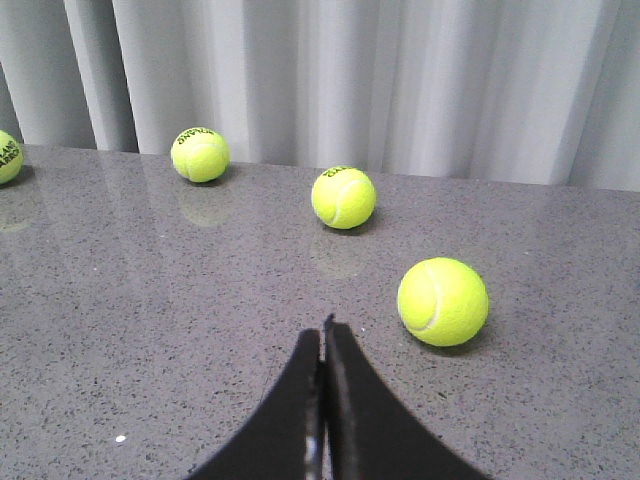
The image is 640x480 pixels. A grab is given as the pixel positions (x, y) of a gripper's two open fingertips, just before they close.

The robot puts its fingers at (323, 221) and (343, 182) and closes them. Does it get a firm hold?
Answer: Yes

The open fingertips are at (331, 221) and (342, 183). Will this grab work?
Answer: Yes

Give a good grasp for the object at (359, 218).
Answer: [[302, 200], [385, 204]]

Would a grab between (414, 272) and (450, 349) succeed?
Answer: Yes

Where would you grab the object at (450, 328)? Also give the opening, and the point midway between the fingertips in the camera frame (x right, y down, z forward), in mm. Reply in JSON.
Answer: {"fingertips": [[387, 291], [498, 320]], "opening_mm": 83, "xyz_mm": [94, 59, 375]}

